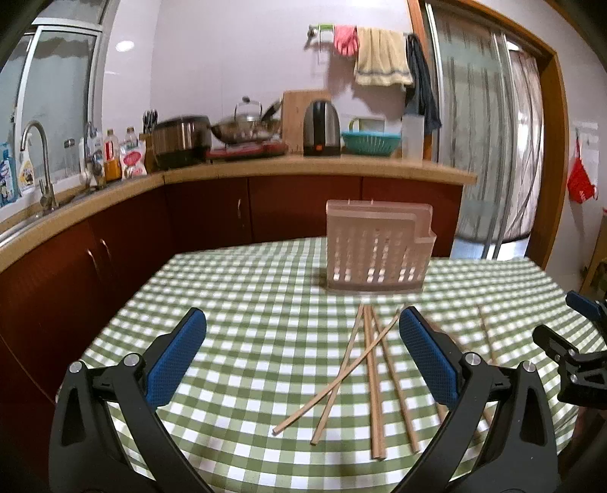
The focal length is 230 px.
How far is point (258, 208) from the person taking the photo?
2.499 ft

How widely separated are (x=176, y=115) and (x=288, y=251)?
1.267 meters

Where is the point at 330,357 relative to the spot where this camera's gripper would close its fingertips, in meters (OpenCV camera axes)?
(0.034, 0.108, 0.140)

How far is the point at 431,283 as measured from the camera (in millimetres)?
404

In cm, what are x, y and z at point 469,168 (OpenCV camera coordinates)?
(117.2, -53.8, 127.9)

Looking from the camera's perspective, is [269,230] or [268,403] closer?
[268,403]

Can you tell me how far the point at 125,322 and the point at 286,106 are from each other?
3.824ft

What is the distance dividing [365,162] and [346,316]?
502mm

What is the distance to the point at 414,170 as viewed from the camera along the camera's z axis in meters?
0.630

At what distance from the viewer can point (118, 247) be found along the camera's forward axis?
54.9 cm

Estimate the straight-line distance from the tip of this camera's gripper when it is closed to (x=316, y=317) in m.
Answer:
0.225

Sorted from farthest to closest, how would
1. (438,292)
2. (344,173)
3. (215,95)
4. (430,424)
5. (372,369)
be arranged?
(215,95)
(344,173)
(438,292)
(372,369)
(430,424)

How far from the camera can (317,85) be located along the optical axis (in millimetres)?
1025

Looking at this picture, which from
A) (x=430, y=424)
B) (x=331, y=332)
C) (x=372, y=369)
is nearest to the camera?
(x=430, y=424)

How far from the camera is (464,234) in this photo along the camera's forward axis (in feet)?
4.690

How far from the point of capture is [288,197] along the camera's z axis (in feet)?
2.409

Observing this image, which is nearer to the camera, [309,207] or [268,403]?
[268,403]

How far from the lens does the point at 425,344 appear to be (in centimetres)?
8.3

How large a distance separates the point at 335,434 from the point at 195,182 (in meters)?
0.816

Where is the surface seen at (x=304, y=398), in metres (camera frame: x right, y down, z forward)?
(0.002, 0.168, 0.216)

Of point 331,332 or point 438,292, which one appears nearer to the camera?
point 331,332

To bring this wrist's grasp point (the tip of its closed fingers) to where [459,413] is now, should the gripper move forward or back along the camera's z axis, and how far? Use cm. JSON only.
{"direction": "back", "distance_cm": 8.8}

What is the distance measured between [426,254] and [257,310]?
0.292 m

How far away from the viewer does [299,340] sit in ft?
0.984

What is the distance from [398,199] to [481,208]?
1.178 m

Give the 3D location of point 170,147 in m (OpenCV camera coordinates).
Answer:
(-0.553, -0.406, 0.798)

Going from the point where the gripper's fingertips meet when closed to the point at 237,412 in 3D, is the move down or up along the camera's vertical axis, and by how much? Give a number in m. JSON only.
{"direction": "down", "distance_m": 0.144}
